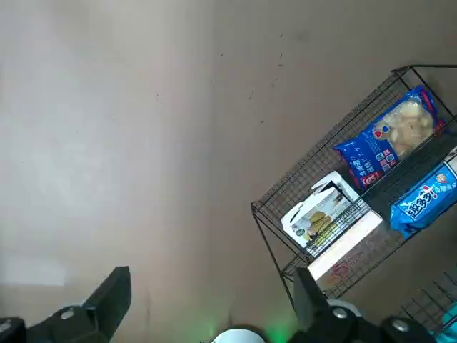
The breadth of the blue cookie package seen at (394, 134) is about 9 cm.
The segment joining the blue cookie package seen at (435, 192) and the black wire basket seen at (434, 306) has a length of 43 cm.
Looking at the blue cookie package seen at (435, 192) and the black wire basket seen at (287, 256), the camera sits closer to the blue cookie package.
